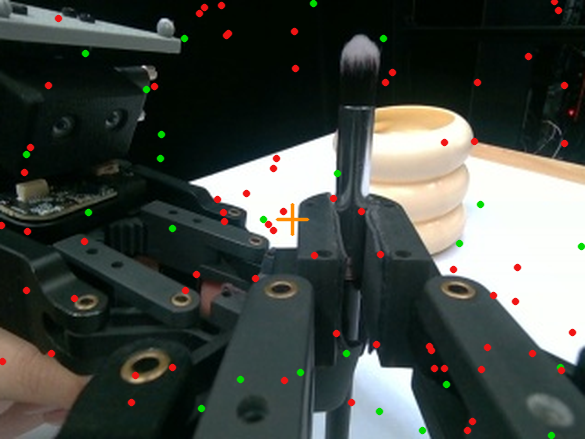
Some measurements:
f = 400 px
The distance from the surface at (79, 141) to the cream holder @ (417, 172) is 197 millimeters.
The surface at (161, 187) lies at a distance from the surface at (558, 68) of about 2000 millimeters.
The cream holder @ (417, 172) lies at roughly 261 millimeters from the camera.
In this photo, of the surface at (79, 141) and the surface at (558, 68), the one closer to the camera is the surface at (79, 141).
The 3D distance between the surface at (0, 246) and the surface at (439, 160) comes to 234 millimeters.
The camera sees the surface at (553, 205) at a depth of 343 millimeters.
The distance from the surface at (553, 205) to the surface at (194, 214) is 331 millimeters.
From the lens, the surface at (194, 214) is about 154 millimeters away.
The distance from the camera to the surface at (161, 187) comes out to 168 millimeters.
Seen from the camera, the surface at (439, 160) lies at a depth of 258 millimeters.
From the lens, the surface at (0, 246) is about 110 millimeters away.
